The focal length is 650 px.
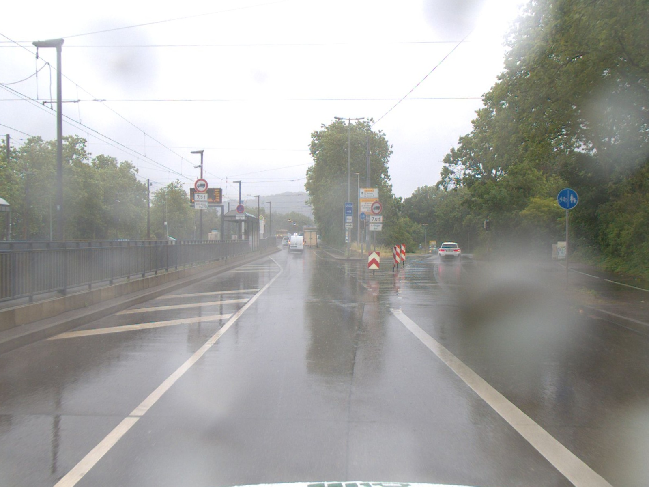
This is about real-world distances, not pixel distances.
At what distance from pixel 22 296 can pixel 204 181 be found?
1823 centimetres

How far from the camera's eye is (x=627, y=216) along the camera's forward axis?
3129 centimetres

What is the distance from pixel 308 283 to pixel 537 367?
2142 centimetres

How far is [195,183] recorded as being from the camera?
28.3 m

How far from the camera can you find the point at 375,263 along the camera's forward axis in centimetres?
2947

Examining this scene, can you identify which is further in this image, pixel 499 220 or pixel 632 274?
pixel 499 220

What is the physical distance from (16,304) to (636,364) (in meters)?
9.07

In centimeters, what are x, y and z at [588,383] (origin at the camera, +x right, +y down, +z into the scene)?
(293, 148, 728)

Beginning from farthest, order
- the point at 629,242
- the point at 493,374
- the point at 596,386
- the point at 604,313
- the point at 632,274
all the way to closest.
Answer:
the point at 629,242 → the point at 632,274 → the point at 604,313 → the point at 493,374 → the point at 596,386

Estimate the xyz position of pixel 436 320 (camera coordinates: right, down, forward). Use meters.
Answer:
(4.94, 3.23, 28.93)

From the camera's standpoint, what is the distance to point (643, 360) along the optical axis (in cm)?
892

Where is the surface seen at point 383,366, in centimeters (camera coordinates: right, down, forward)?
(260, 516, 2900)

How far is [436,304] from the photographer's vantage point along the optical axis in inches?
1143

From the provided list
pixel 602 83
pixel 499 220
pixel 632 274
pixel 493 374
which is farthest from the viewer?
pixel 499 220

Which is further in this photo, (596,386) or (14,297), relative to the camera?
(14,297)

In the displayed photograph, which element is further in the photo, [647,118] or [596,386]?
[647,118]

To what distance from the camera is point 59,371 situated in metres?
12.0

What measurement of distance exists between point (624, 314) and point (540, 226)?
136 feet

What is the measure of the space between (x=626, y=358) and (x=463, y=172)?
2261 inches

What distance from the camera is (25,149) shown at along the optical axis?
69275mm

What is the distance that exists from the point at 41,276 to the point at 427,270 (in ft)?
66.7

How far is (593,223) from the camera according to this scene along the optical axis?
126 feet

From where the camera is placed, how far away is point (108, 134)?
27.1 m
